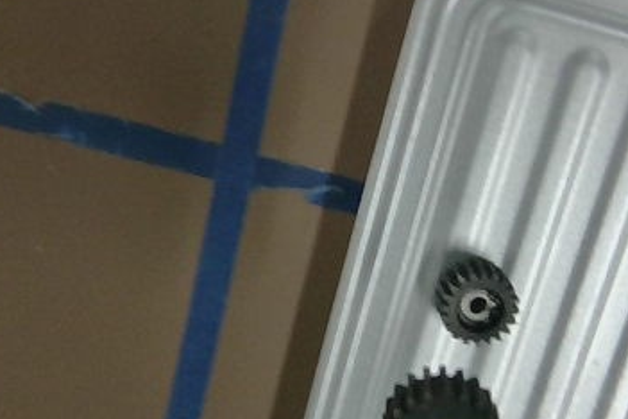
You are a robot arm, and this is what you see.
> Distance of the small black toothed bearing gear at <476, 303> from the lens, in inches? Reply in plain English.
From where the picture was taken, the small black toothed bearing gear at <476, 303> is about 8.7 inches away.
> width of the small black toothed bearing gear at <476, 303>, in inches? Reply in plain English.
The width across the small black toothed bearing gear at <476, 303> works out to 0.8 inches.
